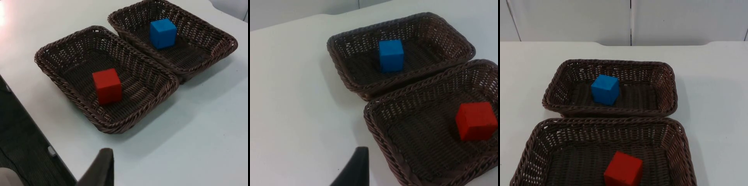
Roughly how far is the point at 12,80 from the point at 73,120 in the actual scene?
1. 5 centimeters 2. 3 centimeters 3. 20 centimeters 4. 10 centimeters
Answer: 3. 20 centimeters
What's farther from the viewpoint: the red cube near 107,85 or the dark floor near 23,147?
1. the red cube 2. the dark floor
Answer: 2. the dark floor
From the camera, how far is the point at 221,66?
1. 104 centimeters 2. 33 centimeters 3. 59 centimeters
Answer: 3. 59 centimeters
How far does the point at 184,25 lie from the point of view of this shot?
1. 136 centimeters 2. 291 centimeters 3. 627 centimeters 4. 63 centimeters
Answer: 4. 63 centimeters
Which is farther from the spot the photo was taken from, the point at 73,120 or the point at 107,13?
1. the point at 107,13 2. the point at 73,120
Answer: 1. the point at 107,13
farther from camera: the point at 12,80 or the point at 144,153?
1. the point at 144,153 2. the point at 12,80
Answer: 2. the point at 12,80
